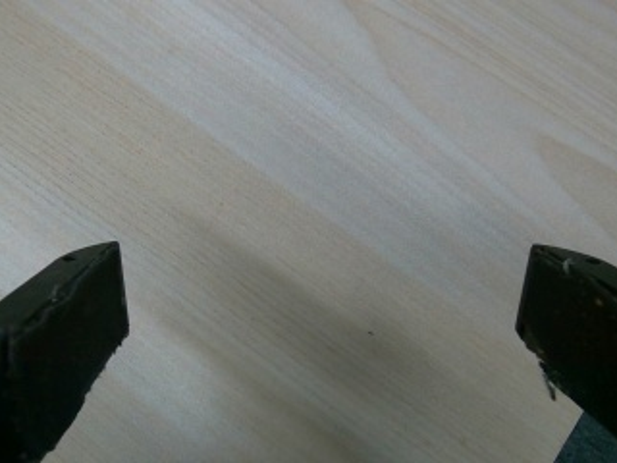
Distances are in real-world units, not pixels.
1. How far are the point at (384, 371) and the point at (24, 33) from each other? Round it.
Approx. 7 inches.
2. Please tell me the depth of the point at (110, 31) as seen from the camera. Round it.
Approx. 6 inches.
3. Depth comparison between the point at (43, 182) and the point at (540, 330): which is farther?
The point at (43, 182).
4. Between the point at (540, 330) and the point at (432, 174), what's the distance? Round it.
Approx. 3 inches.
